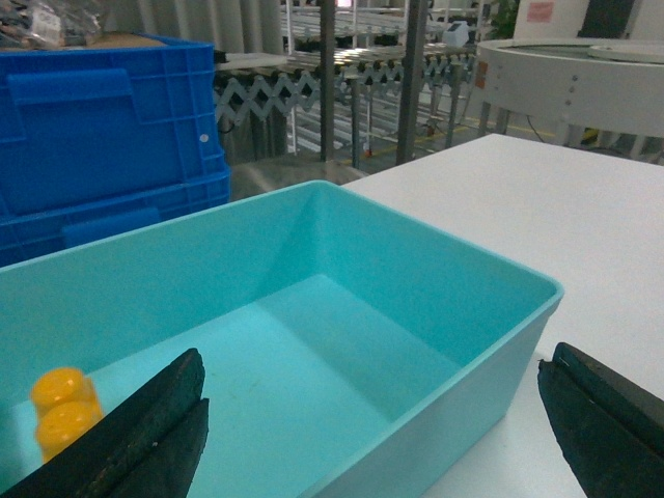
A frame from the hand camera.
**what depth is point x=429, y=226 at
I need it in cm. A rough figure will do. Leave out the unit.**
30

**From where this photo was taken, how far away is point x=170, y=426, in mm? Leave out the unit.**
83

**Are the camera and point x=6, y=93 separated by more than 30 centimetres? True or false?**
true

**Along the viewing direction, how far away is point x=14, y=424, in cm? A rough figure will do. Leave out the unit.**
27

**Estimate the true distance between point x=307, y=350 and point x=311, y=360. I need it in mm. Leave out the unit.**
13

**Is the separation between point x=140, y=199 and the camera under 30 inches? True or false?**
true

